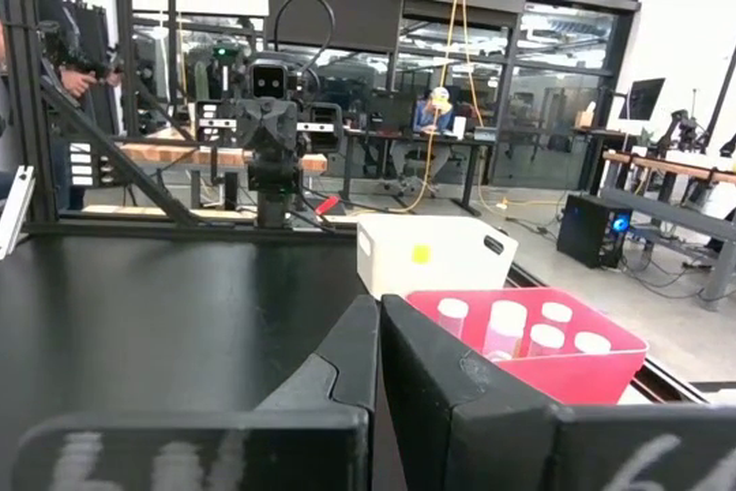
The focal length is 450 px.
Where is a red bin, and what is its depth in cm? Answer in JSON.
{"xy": [581, 373], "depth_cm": 34.8}
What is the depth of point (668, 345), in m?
2.252
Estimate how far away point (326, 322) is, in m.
0.503
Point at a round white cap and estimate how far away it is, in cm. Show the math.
Position in the image: (589, 341)
Opposite edges: (575, 343), (611, 343)
Size in the image = 611 − 575 = 36 px
Actual size ≈ 2.9 cm
Distance from the camera = focal length × actual size ÷ size in the image = 450 × 2.9 ÷ 36 = 36.2 cm
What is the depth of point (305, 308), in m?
0.527
